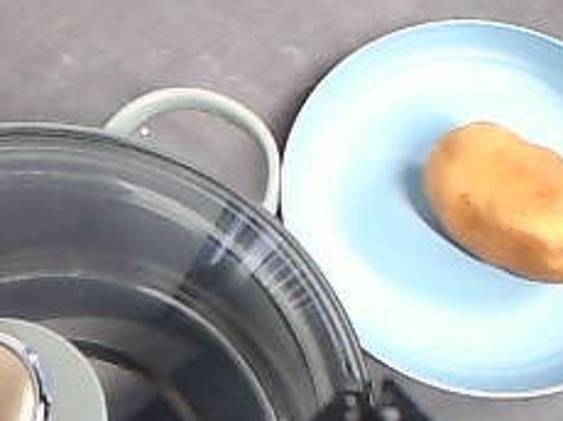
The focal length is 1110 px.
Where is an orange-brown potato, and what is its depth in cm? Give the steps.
Position in the image: (503, 192)
Opposite edges: (487, 261), (544, 147)
Apparent span = √((544 − 487)² + (261 − 147)²) = 127 px
Actual span ≈ 6.0 cm
Depth = focal length × actual span / apparent span = 1110 × 6.0 / 127 = 52.4 cm
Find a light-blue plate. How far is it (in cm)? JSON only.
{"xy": [446, 319], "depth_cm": 52.6}
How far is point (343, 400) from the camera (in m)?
0.124
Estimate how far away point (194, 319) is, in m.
0.422
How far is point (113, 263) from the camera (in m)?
0.415
